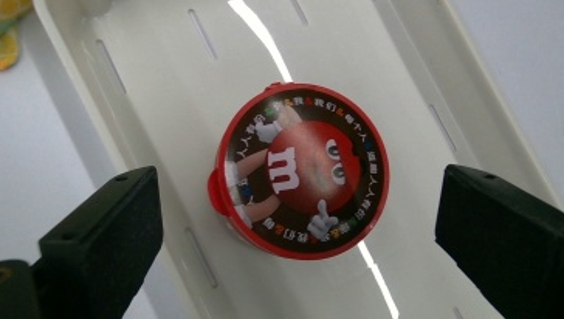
Between the spot at [123, 175] and the spot at [65, 279], the one that lies farther from the camera is the spot at [123, 175].
Between the spot at [459, 143] and the spot at [377, 180], the one that lies farther from the camera is the spot at [459, 143].
Between the spot at [288, 147] and the spot at [372, 262], the one that lies farther from the camera is the spot at [372, 262].
The segment joining the spot at [65, 279] and the spot at [304, 61] has a length of 181 millimetres.
From the look of it, the spot at [304, 61] is 211 millimetres from the camera.
The direct distance between the spot at [459, 143] and the spot at [377, 180] works out to 134 millimetres.
